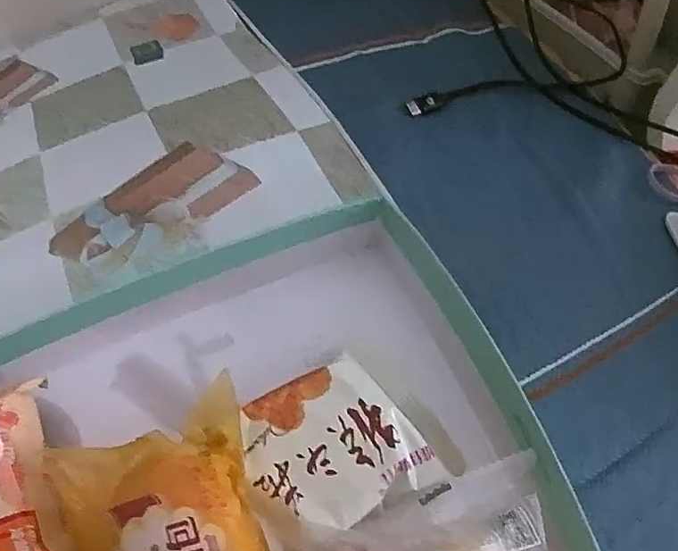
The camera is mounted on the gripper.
what depth is the white tray at [425, 274] at
a) 0.210 meters
b) 0.450 meters
c) 0.098 meters
d) 0.046 meters
a
Estimate depth: the point at [148, 302].
a) 0.289 meters
b) 0.200 meters
b
For this image, determine the depth of the point at [160, 399].
a) 0.193 meters
b) 0.321 meters
a
Give the depth of the point at [39, 503] relative to the camera.
a) 0.270 meters
b) 0.139 meters
b
distance camera the point at [568, 528]
a) 0.160 meters
b) 0.100 meters
c) 0.062 meters
a
Distance of the white tray at [425, 274] relative to the point at [39, 503]?
a) 0.286 meters
b) 0.159 meters
b
What is the distance between the camera and the point at [334, 503]?
a) 0.262 meters
b) 0.158 meters
c) 0.719 meters
d) 0.434 meters
b
